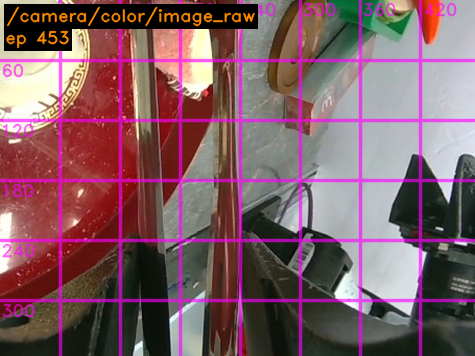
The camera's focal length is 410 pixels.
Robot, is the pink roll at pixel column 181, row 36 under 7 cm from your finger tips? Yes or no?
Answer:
no
